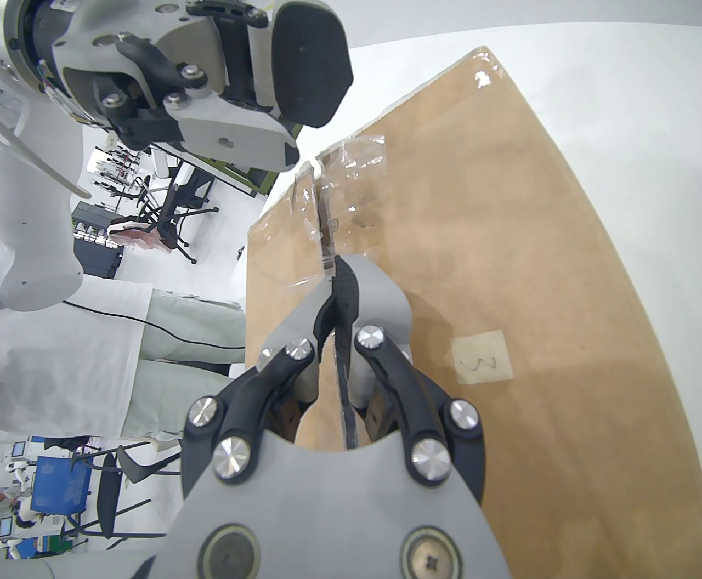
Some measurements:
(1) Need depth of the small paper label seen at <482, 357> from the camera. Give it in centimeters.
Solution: 10.0 centimeters
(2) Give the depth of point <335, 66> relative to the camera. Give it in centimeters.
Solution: 12.7 centimeters
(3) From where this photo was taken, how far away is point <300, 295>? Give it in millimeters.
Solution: 181 millimeters
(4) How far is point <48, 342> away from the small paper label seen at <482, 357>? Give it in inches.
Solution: 29.3 inches
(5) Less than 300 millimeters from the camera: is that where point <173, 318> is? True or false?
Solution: false
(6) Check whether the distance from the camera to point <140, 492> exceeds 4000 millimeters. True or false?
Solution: false
